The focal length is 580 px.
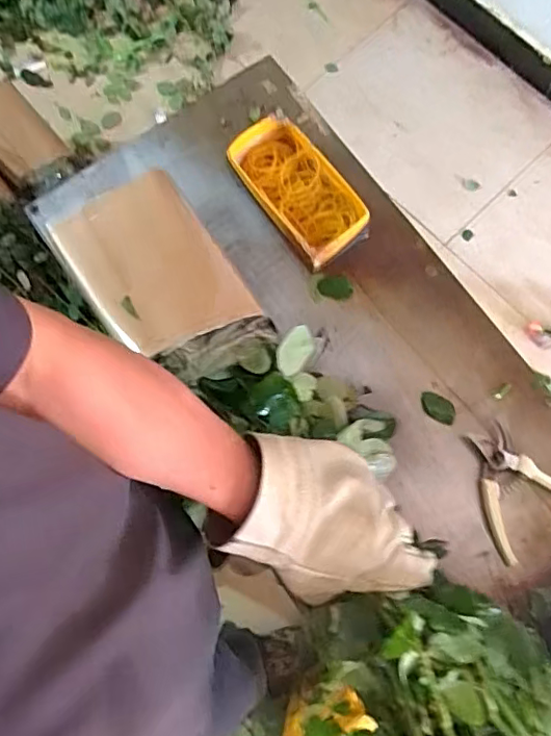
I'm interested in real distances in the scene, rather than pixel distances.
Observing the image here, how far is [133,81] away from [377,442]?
1387mm

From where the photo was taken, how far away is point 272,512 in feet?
1.478

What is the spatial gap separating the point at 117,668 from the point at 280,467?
18.8 centimetres

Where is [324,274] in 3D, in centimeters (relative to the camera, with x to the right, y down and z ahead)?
(6.6, -12.1, 75.4)

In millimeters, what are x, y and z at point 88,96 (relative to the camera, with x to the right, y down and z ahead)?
(-484, -709, 1590)

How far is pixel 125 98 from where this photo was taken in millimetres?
1608

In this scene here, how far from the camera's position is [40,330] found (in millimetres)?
374

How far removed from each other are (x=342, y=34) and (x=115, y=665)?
1801 millimetres

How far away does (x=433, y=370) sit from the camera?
71.9 cm

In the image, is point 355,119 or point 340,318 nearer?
point 340,318

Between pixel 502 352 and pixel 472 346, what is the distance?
38mm

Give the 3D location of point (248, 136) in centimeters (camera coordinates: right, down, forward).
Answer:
(-3.2, -29.6, 76.0)

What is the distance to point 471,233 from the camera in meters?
1.505

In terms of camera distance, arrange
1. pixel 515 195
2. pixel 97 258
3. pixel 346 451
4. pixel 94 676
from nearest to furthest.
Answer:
pixel 94 676
pixel 346 451
pixel 97 258
pixel 515 195

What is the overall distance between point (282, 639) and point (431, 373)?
83.7cm

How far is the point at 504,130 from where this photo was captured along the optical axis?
1.573 meters

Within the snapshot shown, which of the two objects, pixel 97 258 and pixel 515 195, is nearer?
pixel 97 258

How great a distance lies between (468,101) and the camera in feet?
5.217

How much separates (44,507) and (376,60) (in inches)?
63.09

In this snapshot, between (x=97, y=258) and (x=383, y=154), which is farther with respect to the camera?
(x=383, y=154)

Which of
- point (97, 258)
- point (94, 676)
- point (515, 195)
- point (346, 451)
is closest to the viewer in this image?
point (94, 676)

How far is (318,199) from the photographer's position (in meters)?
0.752

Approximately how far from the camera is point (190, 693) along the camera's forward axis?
396 millimetres
